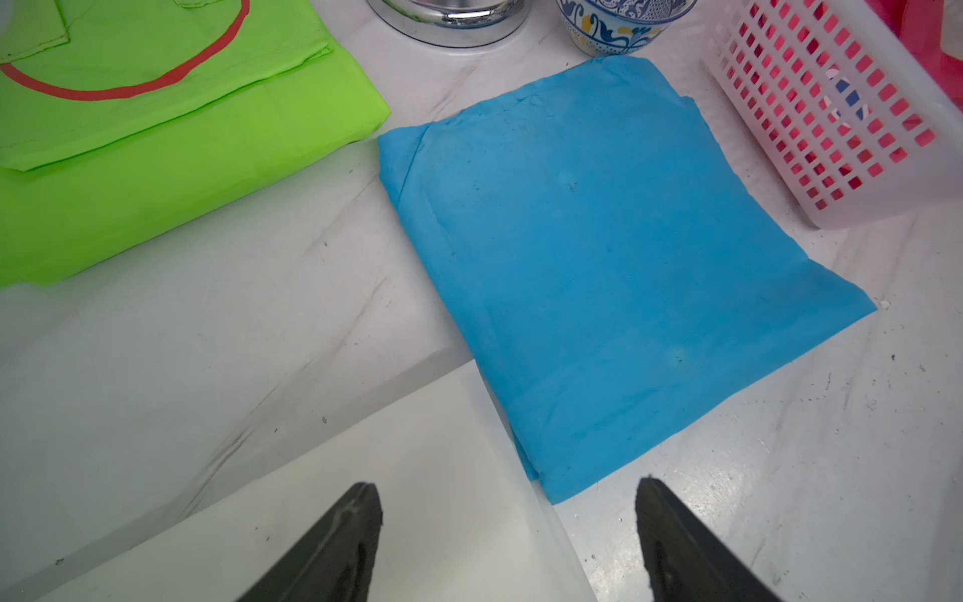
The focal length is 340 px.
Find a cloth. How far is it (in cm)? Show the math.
Location: (630, 293)
Endpoints: (522, 87), (713, 406)
Apparent size = √((713 - 522)² + (406 - 87)²) = 372 px
Actual size ≈ 23.6 cm
Distance from the camera = focal length × actual size / apparent size = 340 × 23.6 / 372 = 21.6 cm
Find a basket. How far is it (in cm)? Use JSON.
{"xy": [854, 122], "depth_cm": 20.7}
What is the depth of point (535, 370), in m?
0.19
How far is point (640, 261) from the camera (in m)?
0.21
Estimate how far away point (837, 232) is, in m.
0.27
